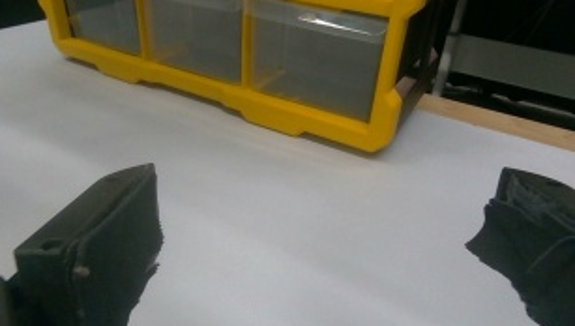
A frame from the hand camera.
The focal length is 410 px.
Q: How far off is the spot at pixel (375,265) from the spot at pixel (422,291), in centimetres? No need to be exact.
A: 3 centimetres
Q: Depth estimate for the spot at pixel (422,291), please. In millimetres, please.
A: 216 millimetres
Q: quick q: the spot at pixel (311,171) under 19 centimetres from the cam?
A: No
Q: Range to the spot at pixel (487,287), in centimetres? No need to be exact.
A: 22 centimetres
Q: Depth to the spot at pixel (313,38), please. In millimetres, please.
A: 309 millimetres
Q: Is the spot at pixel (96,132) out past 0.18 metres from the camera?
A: Yes
